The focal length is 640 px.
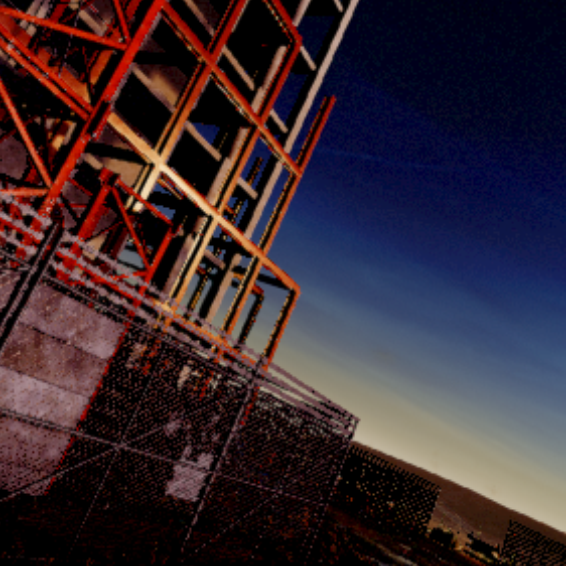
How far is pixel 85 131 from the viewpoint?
8755 millimetres

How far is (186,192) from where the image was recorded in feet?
71.8

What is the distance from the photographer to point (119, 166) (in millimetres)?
29527

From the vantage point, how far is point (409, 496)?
3750cm

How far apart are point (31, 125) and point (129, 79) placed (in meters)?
4.89

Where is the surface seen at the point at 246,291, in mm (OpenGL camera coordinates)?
(-1676, -161, -26845)

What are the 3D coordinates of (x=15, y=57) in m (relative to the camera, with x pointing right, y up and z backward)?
(-3.43, 2.89, -7.50)

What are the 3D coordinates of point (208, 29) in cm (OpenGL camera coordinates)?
(-329, 1107, -2650)

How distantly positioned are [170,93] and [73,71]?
6.27 m

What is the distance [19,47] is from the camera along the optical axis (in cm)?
751

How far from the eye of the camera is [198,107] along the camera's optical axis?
34855mm

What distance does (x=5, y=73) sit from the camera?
8.80 metres

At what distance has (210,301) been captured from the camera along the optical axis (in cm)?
3200

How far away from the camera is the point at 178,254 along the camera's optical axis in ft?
94.0
